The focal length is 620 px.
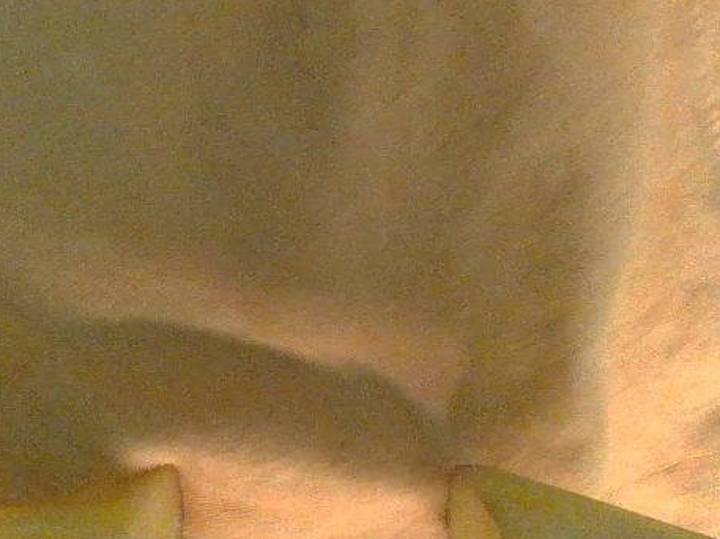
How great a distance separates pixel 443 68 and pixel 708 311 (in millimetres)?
65

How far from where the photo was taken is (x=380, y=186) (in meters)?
0.083

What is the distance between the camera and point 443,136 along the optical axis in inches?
3.24

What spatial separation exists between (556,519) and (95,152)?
7.0 cm

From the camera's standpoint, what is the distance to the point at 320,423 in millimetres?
93

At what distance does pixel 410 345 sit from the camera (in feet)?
0.308

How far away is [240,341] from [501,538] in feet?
0.136

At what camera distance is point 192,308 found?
3.22 inches

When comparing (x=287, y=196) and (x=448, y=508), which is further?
(x=448, y=508)

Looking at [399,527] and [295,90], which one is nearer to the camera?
[295,90]

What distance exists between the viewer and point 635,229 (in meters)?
0.096

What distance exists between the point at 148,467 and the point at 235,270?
0.032 meters

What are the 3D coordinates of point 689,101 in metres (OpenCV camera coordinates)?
(0.046, -0.024, 0.090)

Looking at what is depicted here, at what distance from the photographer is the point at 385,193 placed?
83 millimetres

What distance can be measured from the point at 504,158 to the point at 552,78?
12mm

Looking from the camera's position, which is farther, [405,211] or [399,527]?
[399,527]

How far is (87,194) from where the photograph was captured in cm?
7.3

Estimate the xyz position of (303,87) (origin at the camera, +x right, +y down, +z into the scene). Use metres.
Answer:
(-0.007, -0.022, 0.075)

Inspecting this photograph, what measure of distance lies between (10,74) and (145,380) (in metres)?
0.043

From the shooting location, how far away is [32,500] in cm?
8.4

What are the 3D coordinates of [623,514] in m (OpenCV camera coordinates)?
(0.031, 0.029, 0.076)
